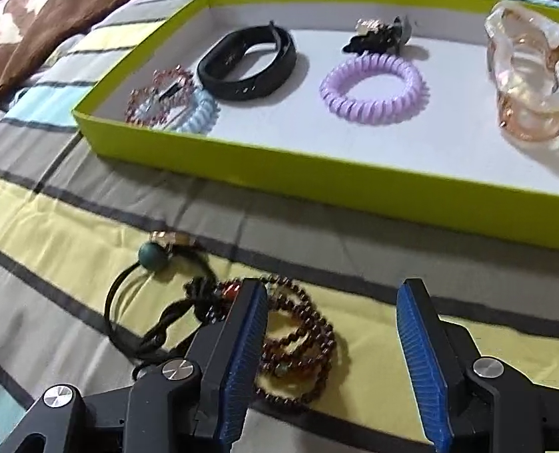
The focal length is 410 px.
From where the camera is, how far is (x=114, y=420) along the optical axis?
0.242 ft

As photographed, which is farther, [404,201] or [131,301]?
[131,301]

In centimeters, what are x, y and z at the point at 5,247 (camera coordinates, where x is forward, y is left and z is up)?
(20.9, 16.7, -1.7)

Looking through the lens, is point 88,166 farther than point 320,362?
Yes

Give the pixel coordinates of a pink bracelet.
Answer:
(171, 105)

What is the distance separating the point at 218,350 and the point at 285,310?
6.1cm

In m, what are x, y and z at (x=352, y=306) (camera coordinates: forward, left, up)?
(0.144, -0.026, -0.029)

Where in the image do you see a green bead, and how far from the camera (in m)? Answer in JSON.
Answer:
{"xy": [152, 258], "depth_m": 0.167}

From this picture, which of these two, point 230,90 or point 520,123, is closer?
point 520,123

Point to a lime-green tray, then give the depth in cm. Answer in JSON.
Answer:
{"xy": [371, 187], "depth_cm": 14.8}

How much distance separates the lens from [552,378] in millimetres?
108

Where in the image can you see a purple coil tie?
[373,86]

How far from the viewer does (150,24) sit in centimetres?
34.9

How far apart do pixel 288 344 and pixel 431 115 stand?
13.0 cm

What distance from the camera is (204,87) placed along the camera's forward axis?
23.0 centimetres

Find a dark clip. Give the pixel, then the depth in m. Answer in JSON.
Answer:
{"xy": [378, 34], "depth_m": 0.215}

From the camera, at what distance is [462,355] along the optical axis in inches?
3.24

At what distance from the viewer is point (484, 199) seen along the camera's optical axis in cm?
12.7

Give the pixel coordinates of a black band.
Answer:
[248,62]

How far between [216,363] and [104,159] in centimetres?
18.5

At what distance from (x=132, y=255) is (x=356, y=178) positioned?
0.107 metres

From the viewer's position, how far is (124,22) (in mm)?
374

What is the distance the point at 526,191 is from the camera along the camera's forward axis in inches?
4.53
